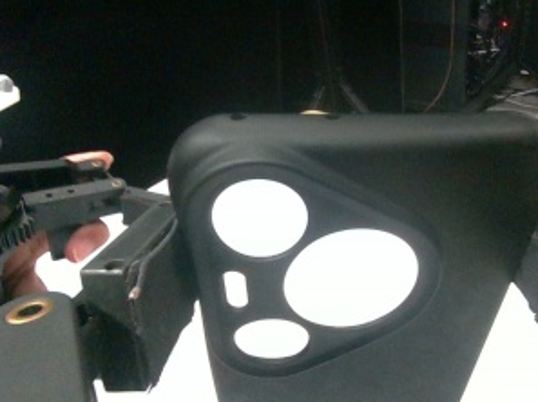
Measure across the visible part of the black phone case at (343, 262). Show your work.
Actual size: about 6.9 cm
Edges: (193, 263), (521, 261)
Size in the image = sqrt((521 - 193)^2 + (263 - 261)^2) = 328 px
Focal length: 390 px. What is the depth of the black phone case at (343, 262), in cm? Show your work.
Distance from the camera = focal length * actual size / size in the image = 390 * 6.9 / 328 = 8.2 cm
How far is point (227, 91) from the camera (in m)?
1.31
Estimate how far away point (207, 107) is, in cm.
127.1
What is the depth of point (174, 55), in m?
1.12
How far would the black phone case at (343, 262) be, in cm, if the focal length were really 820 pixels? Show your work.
Distance from the camera = focal length * actual size / size in the image = 820 * 6.9 / 328 = 17.2 cm
